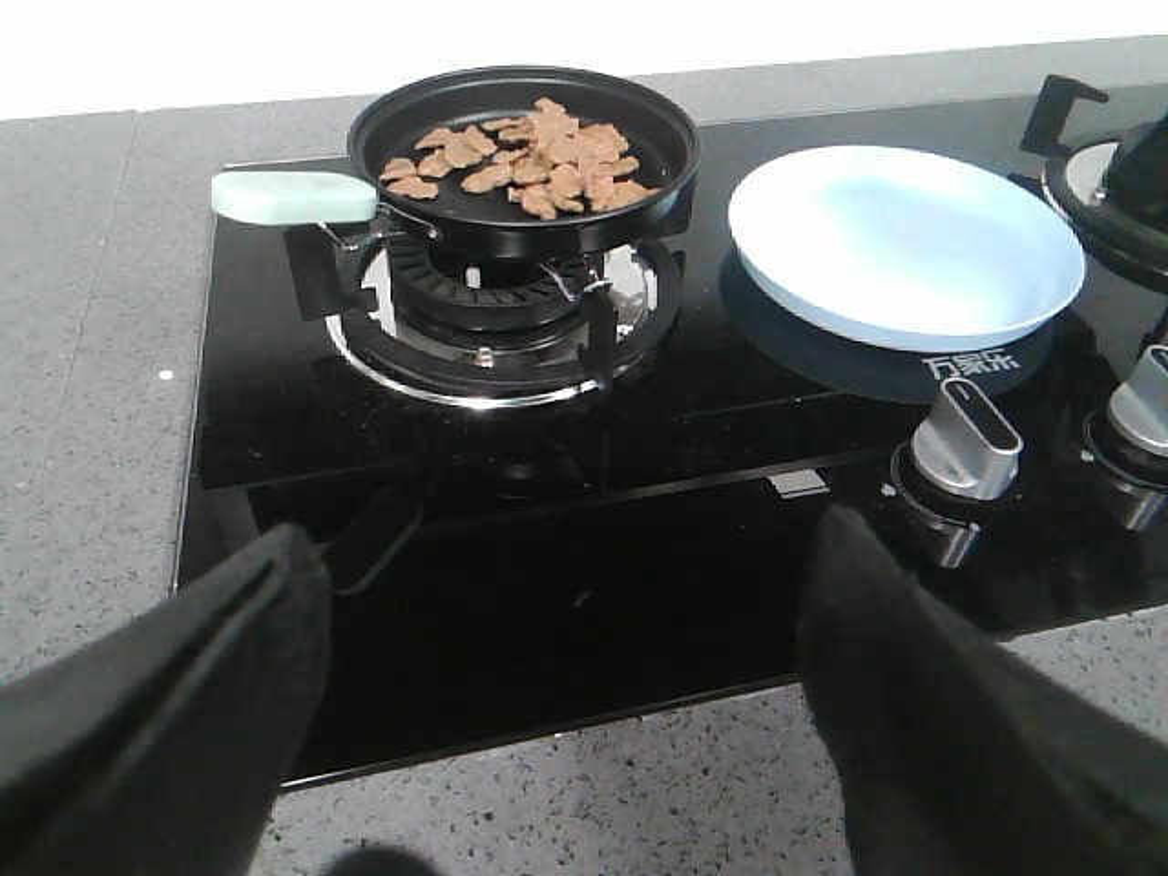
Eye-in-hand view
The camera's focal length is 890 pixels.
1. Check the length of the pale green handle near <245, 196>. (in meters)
0.061m.
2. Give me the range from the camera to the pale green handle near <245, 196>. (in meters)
0.314m.
